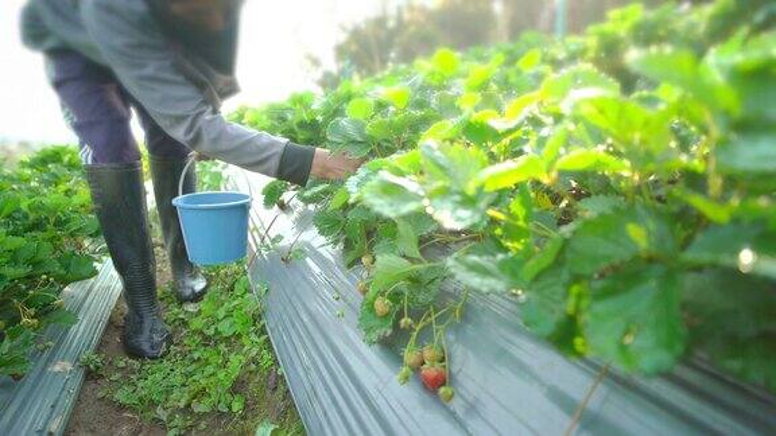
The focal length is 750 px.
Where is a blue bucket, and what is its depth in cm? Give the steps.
Location: (214, 226)
Endpoints: (200, 193), (231, 261)
Size in the image = sqrt((231 - 200)^2 + (261 - 193)^2) = 75 px
True size: about 14.5 cm
Distance from the camera = focal length * true size / size in the image = 750 * 14.5 / 75 = 145.0 cm
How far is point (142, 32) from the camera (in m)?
1.257
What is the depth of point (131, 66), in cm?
127.4
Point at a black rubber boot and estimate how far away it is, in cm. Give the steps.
Location: (130, 253)
Endpoints: (112, 164), (152, 358)
Size in the image = sqrt((152 - 112)^2 + (358 - 164)^2) = 198 px
True size: about 40.5 cm
Distance from the camera = focal length * true size / size in the image = 750 * 40.5 / 198 = 153.4 cm
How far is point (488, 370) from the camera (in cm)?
89.7
